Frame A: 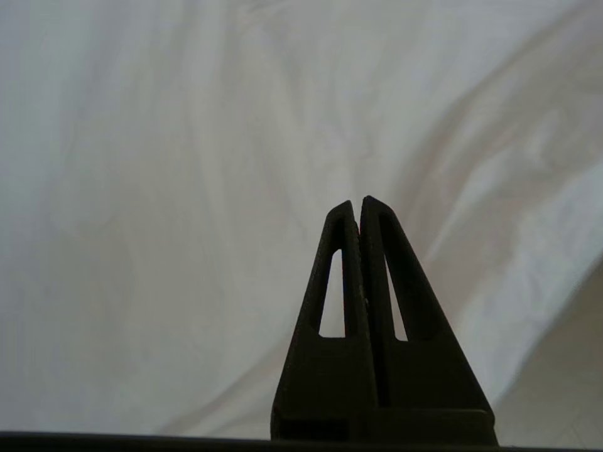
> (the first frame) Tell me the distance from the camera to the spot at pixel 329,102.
Looking through the camera, the spot at pixel 329,102 is about 33.6 centimeters away.
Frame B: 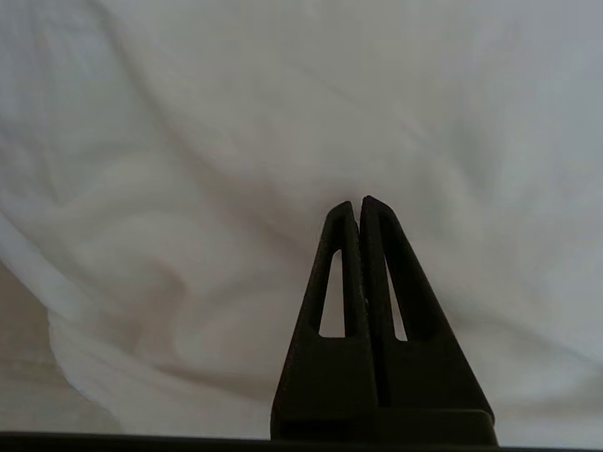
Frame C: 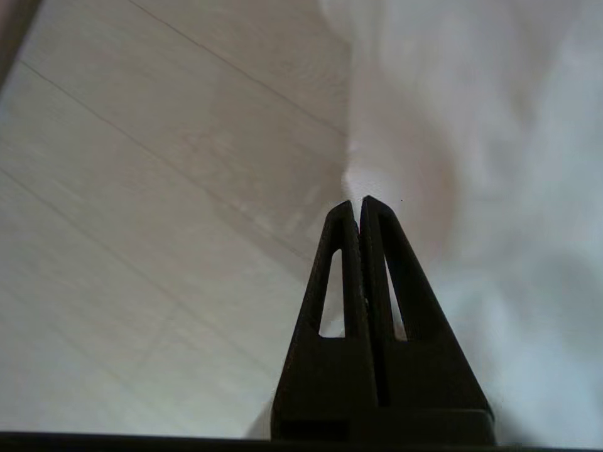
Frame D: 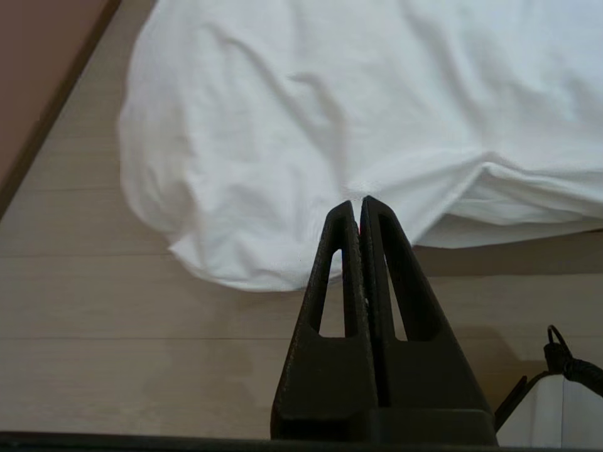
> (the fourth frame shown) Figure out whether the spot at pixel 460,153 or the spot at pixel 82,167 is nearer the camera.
In the depth comparison of the spot at pixel 82,167 and the spot at pixel 460,153, the closer one is the spot at pixel 460,153.
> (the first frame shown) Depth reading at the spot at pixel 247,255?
By my estimate, the spot at pixel 247,255 is 27.2 centimeters from the camera.
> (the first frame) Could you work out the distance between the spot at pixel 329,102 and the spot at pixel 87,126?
The direct distance between the spot at pixel 329,102 and the spot at pixel 87,126 works out to 17.8 centimeters.
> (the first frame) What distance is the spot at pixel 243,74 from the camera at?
The distance between the camera and the spot at pixel 243,74 comes out to 31.8 centimeters.
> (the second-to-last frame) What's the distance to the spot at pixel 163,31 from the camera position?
Measured from the camera, the spot at pixel 163,31 is 69.7 centimeters away.
